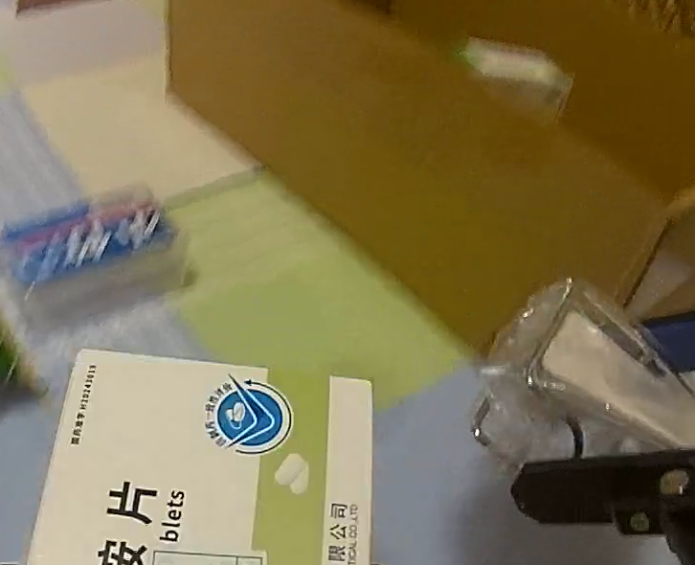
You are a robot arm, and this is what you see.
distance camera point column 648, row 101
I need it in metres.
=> 0.430 m
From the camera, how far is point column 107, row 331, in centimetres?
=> 31.4 cm
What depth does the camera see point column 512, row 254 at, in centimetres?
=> 30.1 cm
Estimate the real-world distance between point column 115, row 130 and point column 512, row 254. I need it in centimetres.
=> 26.9 cm
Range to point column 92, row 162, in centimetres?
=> 41.0 cm
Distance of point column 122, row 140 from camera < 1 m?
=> yep
